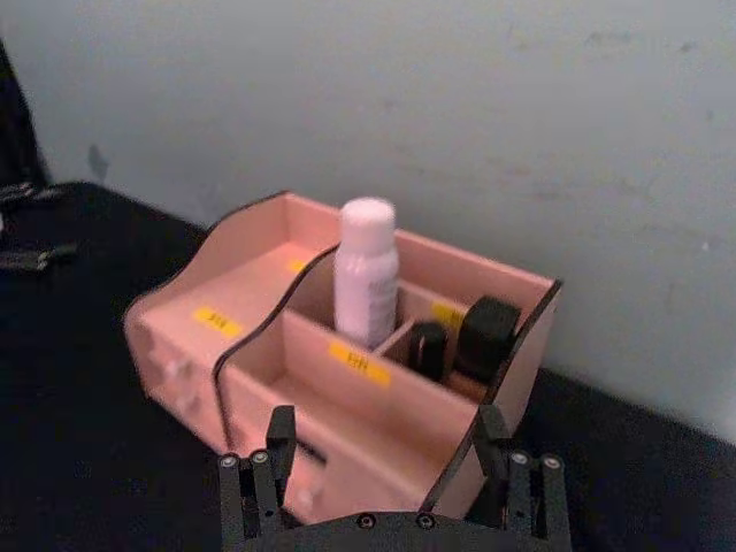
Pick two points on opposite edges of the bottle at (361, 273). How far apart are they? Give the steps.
Actual span ≈ 4.1 cm
Endpoints: (335, 273), (397, 273)
Apparent span = 397 − 335 = 62 px
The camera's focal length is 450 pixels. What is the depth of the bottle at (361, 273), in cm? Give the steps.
Depth = focal length × actual span / apparent span = 450 × 4.1 / 62 = 29.8 cm
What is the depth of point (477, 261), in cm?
34.7
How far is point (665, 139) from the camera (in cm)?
32.3
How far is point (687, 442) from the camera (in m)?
0.37
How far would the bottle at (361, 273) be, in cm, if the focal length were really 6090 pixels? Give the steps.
Depth = focal length × actual span / apparent span = 6090 × 4.1 / 62 = 402.7 cm
